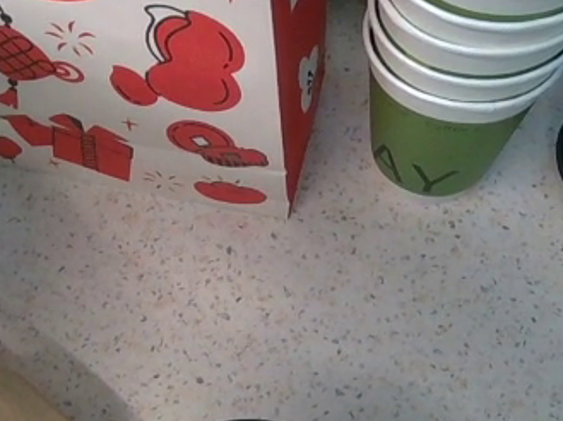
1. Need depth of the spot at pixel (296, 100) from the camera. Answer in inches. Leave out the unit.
12.9
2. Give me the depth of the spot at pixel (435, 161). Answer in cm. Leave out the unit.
33.5
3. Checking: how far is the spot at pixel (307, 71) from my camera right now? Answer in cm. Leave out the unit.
34.5
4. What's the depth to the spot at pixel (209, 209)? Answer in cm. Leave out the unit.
38.9
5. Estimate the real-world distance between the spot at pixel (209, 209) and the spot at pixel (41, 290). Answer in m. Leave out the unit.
0.106
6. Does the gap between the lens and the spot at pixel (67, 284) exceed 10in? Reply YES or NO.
YES
